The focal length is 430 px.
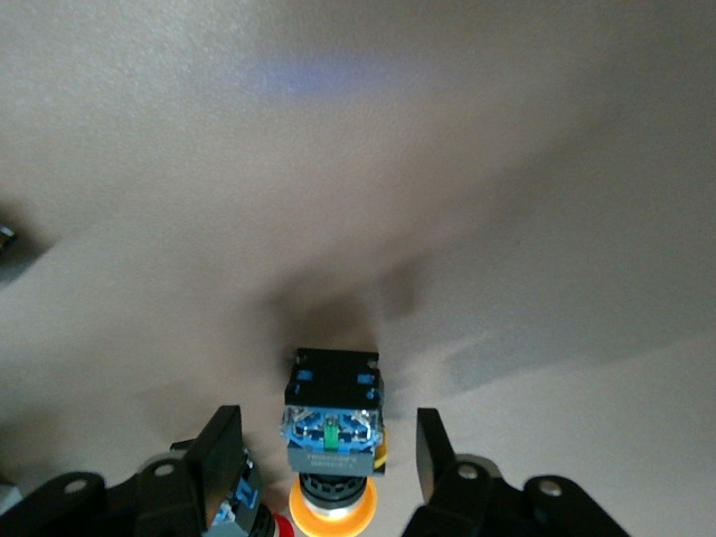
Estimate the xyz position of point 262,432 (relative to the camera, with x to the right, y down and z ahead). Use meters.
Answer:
(-0.046, 0.076, 0.202)

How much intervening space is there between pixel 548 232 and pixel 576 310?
3.6cm

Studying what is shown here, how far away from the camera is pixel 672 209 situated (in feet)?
0.436

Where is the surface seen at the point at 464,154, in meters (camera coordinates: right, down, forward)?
(0.031, -0.034, 0.127)

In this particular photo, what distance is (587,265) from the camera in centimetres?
14.5

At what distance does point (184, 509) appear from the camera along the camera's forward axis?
92 mm

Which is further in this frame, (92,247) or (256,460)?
(256,460)

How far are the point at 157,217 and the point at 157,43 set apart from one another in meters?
0.053

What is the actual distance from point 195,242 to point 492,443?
0.511 ft

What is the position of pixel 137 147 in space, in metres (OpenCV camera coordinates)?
(-0.067, -0.037, 0.130)

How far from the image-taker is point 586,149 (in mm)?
125

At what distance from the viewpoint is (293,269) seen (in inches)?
5.97

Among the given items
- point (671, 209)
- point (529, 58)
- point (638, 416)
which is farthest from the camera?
point (638, 416)

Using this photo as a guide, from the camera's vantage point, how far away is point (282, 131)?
0.413ft

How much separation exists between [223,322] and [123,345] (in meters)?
0.046

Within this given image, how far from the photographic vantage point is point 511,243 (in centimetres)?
14.2

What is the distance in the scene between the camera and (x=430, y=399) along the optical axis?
7.25 inches

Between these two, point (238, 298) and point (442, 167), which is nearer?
point (442, 167)

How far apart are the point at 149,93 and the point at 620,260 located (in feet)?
0.509

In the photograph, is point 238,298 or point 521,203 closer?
point 521,203

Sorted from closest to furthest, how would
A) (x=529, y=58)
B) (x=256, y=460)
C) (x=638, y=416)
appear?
(x=529, y=58) < (x=638, y=416) < (x=256, y=460)

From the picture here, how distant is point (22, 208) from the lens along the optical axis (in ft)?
0.469

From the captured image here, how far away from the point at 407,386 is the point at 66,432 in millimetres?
169
